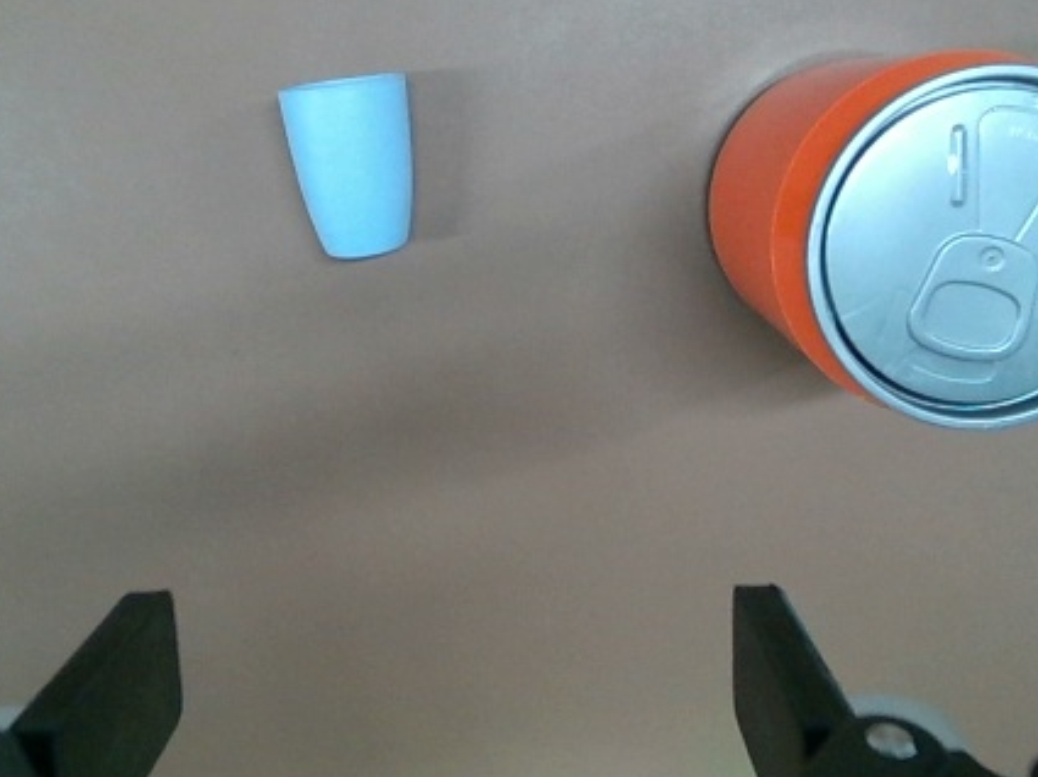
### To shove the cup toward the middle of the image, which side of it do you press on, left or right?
left

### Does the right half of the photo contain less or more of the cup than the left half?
less

